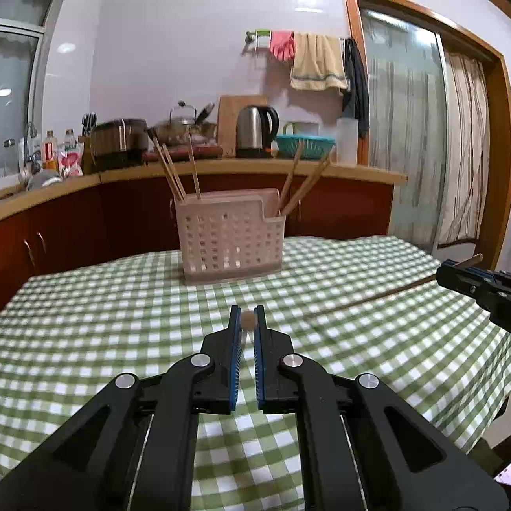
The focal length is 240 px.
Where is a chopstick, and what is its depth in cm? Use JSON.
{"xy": [325, 162], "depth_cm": 34.7}
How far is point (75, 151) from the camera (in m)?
0.88
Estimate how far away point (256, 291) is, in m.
0.39
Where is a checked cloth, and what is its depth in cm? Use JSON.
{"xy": [76, 329], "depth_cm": 28.2}
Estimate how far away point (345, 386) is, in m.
0.07
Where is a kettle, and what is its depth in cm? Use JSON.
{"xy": [257, 128], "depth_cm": 86.3}
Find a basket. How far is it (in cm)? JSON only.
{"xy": [231, 235], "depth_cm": 38.8}
